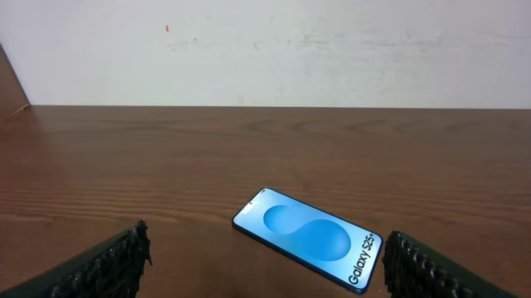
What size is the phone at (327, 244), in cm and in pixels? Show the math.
Physical size ≈ 15.4 cm
Opposite edges: (247, 204), (374, 267)
Size in pixels = √((374 - 247)² + (267 - 204)²) = 142 px
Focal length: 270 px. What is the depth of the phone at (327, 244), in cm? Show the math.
Depth = focal length × physical size / size in pixels = 270 × 15.4 / 142 = 29.3 cm
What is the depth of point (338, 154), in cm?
44.6
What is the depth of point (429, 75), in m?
0.580
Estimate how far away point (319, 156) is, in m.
0.438
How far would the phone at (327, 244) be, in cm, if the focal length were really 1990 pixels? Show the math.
Depth = focal length × physical size / size in pixels = 1990 × 15.4 / 142 = 215.8 cm
